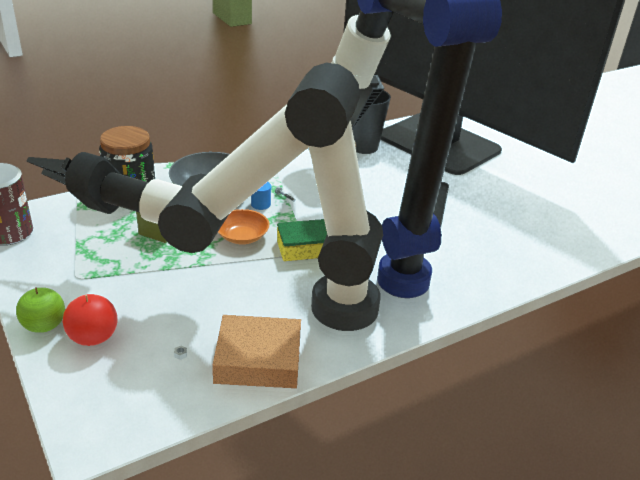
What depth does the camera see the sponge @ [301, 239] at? 3.6 ft
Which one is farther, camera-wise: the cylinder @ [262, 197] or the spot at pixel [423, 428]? The spot at pixel [423, 428]
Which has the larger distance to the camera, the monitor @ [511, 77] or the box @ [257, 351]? The monitor
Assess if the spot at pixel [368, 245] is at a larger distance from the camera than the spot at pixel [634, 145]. No
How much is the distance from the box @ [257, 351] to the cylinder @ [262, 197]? 1.2 ft
